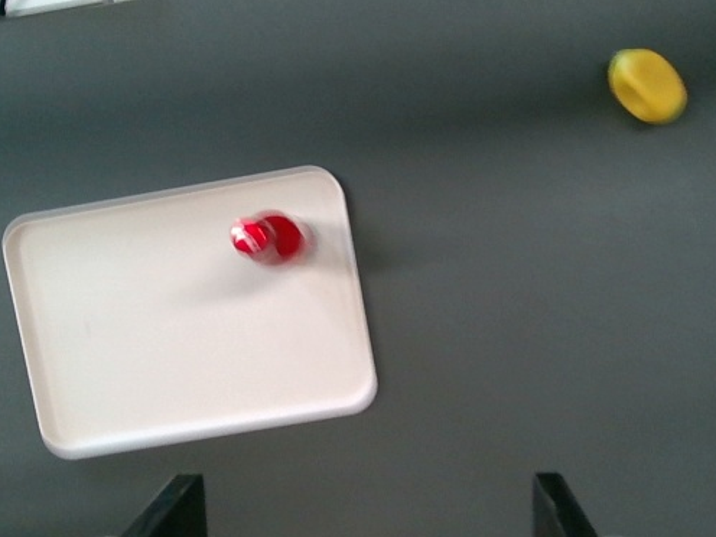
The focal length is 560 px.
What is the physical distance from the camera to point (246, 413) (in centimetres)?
62.5

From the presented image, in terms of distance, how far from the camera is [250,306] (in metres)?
0.622

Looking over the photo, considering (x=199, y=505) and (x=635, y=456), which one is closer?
(x=199, y=505)

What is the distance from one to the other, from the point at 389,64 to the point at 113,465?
542 mm

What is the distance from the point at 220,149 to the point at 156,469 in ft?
1.199

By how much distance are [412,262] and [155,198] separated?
0.289 meters

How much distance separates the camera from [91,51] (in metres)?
0.628

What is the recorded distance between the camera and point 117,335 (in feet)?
2.072

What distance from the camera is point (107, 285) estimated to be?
2.069 feet

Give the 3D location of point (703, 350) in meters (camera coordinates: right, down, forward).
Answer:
(0.389, 0.092, 0.593)

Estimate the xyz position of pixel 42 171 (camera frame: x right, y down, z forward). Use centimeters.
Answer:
(-34.3, -10.6, 63.3)

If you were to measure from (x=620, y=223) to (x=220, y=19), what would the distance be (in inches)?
19.21

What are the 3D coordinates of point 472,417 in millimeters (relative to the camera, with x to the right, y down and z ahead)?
(129, 168, 610)

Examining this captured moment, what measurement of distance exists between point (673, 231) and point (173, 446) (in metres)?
0.607

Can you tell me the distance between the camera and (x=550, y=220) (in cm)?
60.1

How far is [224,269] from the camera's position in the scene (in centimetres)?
62.3

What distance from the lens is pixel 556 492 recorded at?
11.7 cm

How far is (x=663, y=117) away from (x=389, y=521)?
1.748 ft

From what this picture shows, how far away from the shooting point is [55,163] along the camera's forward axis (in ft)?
2.075

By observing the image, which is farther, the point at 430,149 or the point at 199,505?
the point at 430,149
